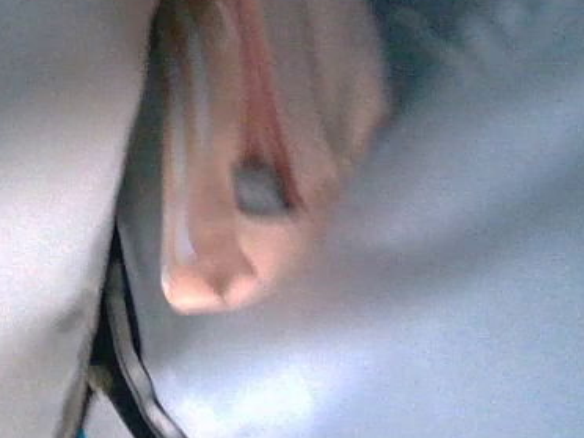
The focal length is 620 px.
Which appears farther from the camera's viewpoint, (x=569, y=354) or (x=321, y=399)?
(x=321, y=399)

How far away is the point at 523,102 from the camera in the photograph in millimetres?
154

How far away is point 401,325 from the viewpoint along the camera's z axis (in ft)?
0.592

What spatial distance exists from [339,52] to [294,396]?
114 mm

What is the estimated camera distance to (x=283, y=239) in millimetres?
153

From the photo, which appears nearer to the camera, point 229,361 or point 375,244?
point 375,244

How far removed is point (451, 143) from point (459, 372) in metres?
0.061

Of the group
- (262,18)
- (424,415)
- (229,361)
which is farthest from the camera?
(229,361)

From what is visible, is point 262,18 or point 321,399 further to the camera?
point 321,399

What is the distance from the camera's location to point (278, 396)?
0.208 meters

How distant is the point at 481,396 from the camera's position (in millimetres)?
165

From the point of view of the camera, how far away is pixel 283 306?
0.206 metres

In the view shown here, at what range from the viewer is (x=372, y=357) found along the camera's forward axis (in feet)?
0.612

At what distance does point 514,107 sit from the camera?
156 mm

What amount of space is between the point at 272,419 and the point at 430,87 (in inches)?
4.69

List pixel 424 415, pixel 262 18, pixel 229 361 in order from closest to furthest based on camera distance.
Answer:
1. pixel 262 18
2. pixel 424 415
3. pixel 229 361

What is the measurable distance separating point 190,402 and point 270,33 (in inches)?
5.85

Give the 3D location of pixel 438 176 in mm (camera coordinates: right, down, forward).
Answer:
(39, -11, 172)

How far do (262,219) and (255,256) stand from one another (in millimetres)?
14

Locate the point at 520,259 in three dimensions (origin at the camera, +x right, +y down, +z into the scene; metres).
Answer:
(0.055, 0.010, 0.157)

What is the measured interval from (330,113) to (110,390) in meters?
0.170

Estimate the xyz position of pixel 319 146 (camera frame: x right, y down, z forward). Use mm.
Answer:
(6, -16, 143)

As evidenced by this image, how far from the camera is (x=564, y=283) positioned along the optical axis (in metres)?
0.149
